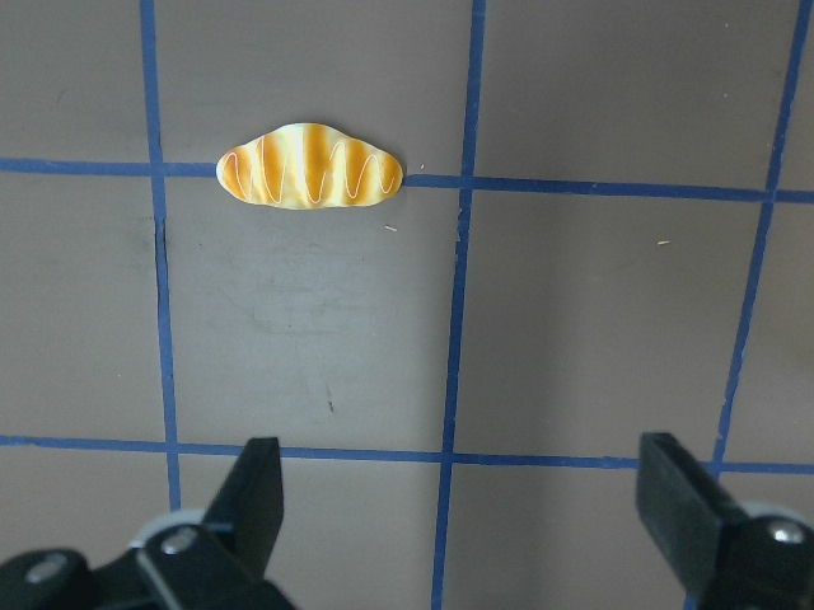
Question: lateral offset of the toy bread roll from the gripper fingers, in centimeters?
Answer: left by 9.4

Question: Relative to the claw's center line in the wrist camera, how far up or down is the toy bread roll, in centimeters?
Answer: up by 7.9

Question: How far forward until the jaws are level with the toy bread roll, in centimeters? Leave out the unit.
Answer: 28.1

